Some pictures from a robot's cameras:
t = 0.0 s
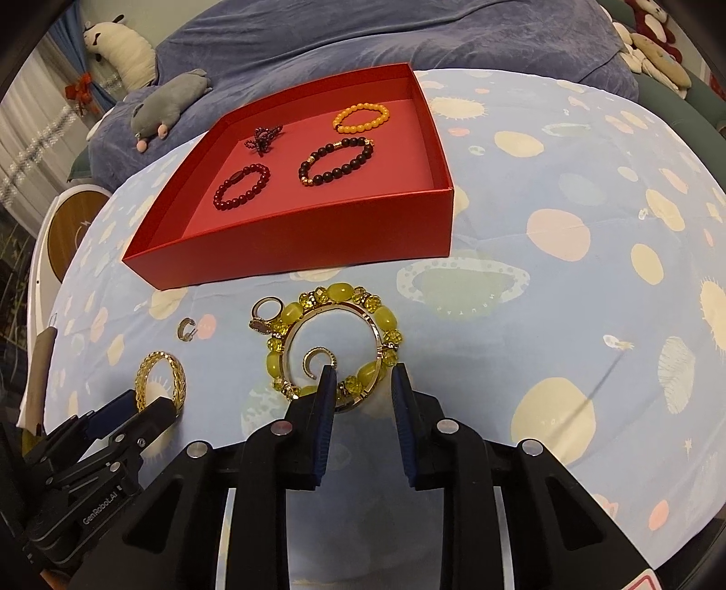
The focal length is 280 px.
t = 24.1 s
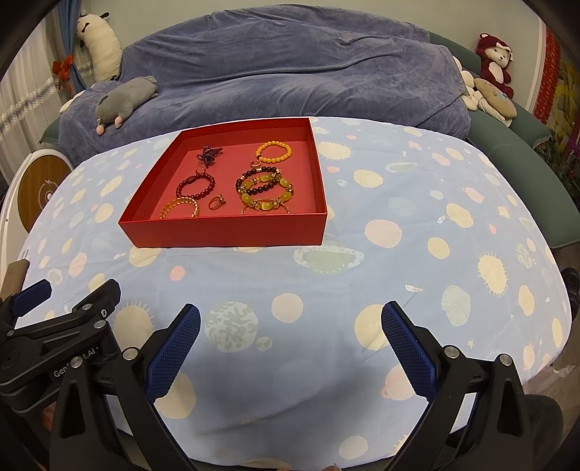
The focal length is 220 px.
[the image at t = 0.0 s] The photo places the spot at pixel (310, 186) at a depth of 21.4 cm.
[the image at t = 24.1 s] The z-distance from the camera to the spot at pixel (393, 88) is 80.1 cm.
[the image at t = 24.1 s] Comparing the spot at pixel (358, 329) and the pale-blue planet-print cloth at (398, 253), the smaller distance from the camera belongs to the spot at pixel (358, 329).
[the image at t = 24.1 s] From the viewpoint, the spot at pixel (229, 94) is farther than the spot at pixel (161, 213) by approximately 49.9 cm.
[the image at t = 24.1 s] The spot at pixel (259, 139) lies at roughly 37.9 cm from the camera.
